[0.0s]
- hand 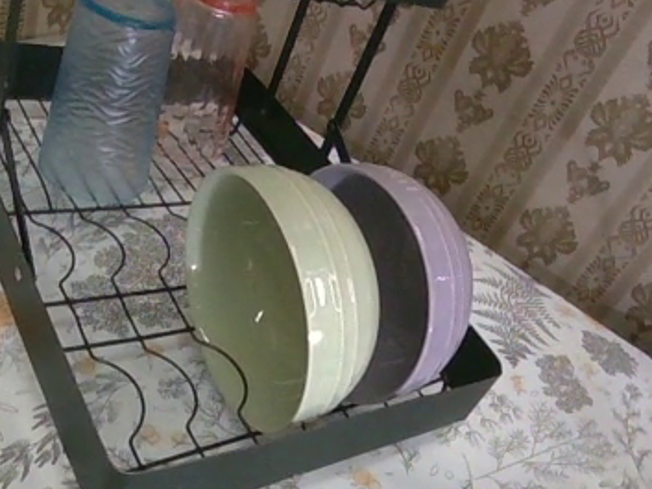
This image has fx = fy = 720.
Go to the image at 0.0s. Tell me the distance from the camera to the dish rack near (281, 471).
40.8 cm from the camera.
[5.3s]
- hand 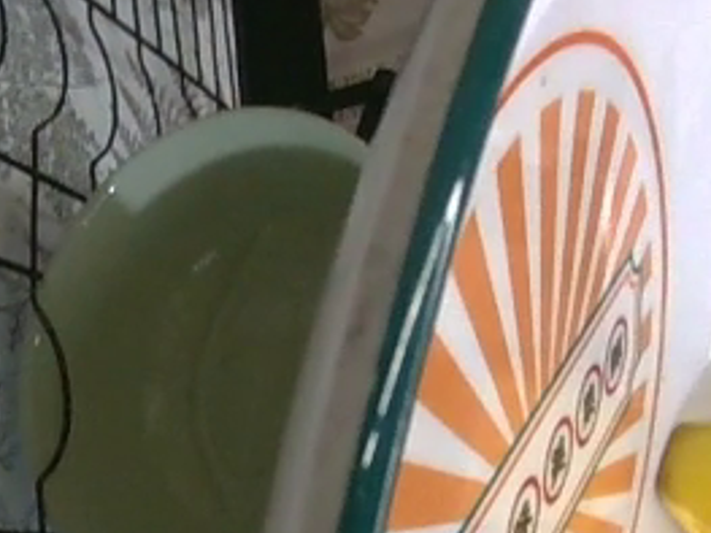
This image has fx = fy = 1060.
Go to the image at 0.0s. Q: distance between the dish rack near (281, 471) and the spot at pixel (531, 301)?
Around 38.6 cm.
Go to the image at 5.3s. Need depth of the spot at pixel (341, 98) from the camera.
51.3 cm, roughly.
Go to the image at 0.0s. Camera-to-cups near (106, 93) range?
It's 49.8 cm away.
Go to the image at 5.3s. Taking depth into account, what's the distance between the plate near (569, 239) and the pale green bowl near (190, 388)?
Around 21.4 cm.
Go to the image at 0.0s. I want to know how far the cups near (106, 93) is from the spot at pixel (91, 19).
Somewhere around 5.0 cm.
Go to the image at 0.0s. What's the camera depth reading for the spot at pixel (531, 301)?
71.0 cm or so.
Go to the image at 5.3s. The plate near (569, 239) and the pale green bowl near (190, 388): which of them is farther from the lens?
I'd go with the pale green bowl.
